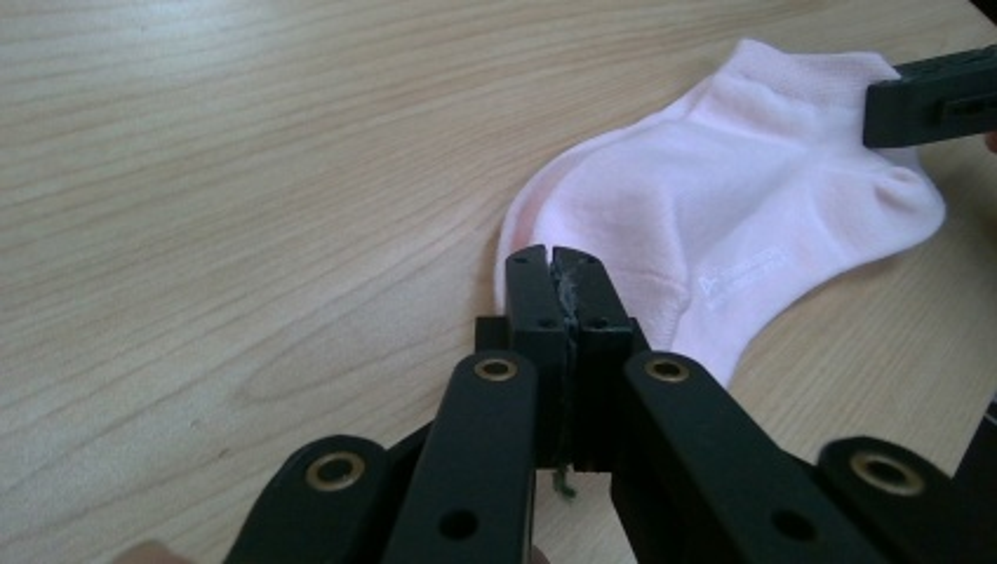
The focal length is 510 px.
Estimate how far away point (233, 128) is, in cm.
12.6
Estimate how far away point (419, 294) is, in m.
0.12
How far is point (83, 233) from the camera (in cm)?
10.4
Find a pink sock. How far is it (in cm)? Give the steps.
Location: (727, 200)
Edges: (646, 119), (784, 307)
Span in the image = sqrt((784 - 646)^2 + (307 - 119)^2) = 233 px
Physical span: about 7.8 cm
Distance from the camera = focal length * physical span / span in the image = 510 * 7.8 / 233 = 17.1 cm
